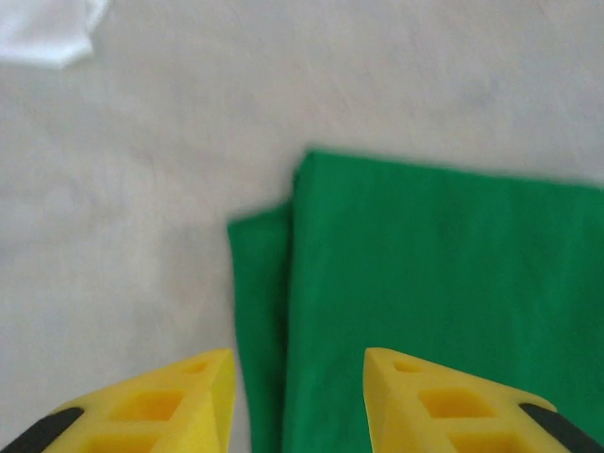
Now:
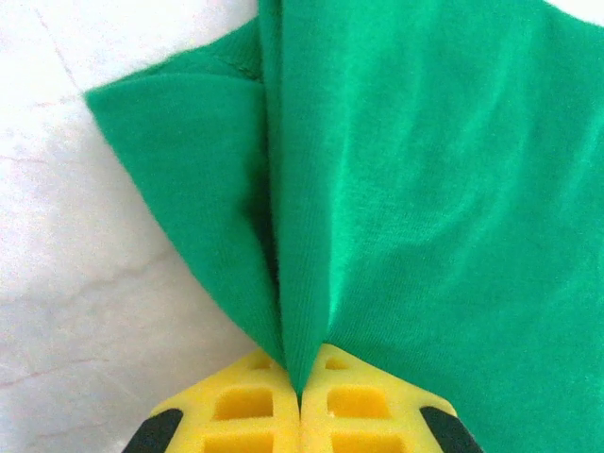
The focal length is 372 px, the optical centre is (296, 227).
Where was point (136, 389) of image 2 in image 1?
out of view
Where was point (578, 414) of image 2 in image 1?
out of view
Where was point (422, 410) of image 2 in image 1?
on the gripper
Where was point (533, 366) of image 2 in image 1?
out of view
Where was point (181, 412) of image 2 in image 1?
on the gripper
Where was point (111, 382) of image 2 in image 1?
out of view
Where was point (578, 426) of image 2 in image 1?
out of view
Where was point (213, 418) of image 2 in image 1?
on the gripper
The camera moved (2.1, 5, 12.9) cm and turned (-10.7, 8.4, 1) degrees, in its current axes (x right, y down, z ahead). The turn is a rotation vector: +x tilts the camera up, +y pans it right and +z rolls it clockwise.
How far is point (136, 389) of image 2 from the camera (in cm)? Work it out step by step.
In image 1: out of view, so can't triangulate
Depth by eye ≈ 8.6 cm
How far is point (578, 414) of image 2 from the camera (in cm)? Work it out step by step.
In image 1: out of view, so can't triangulate
Depth by eye ≈ 12.9 cm
